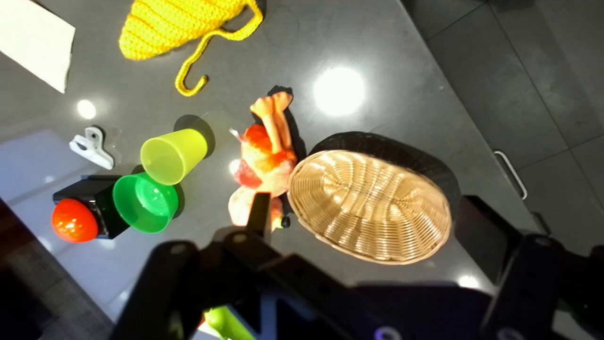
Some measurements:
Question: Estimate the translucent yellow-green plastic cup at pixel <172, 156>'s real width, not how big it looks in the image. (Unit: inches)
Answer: 2.7 inches

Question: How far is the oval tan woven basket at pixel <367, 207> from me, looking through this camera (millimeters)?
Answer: 527 millimeters

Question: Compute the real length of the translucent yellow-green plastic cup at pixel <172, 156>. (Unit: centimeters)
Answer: 9.9 centimeters

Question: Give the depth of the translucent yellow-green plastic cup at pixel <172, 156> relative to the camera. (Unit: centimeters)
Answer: 54.7 centimeters

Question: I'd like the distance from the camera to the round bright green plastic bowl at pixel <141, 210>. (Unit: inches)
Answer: 25.9 inches

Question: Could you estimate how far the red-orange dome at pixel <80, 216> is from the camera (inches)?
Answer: 23.7 inches

